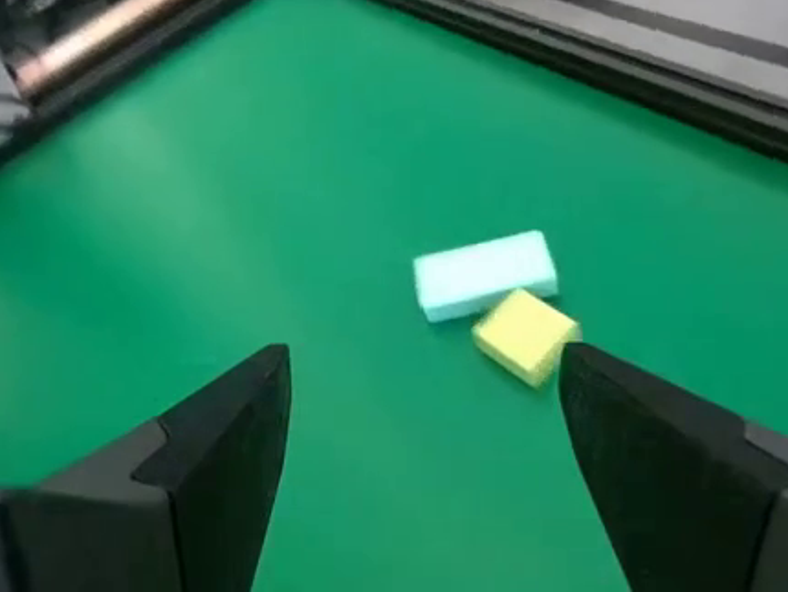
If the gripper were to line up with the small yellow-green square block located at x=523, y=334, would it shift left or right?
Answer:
My answer: right.
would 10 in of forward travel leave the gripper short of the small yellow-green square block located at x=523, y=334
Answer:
Nope
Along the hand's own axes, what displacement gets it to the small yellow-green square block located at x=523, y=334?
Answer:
The gripper should go 2.1 in to the right, 2.2 in down and 4.9 in forward.
